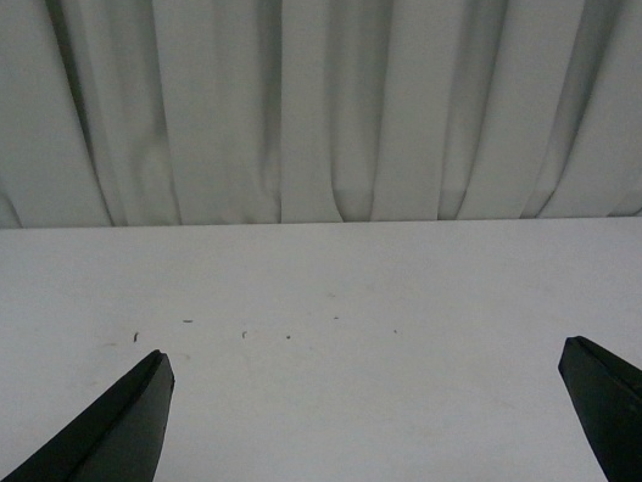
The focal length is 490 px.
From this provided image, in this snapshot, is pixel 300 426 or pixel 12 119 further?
pixel 12 119

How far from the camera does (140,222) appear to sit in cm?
64.9

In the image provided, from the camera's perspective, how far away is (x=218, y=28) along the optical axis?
50.9 cm

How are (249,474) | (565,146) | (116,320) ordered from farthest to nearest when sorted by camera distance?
(565,146) > (116,320) > (249,474)

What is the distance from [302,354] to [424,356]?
119mm

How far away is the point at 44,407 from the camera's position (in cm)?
41.6

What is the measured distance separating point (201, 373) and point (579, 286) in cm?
45.5

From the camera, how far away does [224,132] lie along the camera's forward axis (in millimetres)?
572

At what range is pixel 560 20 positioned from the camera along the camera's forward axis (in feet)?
1.673

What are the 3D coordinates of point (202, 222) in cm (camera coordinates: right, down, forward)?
(-15.5, -2.5, 63.1)

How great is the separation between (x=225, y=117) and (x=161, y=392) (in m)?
0.508

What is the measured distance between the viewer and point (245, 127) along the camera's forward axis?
572 mm

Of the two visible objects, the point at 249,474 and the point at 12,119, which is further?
the point at 12,119

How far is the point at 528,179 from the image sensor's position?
605mm

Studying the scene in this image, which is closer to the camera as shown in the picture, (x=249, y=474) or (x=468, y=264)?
(x=249, y=474)

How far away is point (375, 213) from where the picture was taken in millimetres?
651

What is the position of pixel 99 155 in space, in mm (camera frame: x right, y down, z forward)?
(-276, -107, 593)

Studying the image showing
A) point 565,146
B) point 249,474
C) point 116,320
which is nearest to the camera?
point 249,474

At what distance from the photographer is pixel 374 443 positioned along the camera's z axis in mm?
389

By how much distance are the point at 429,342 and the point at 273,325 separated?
162mm

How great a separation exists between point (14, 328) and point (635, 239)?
80.4cm

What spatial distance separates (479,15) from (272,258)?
372 millimetres

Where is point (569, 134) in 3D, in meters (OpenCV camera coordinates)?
(0.310, -0.133, 0.613)
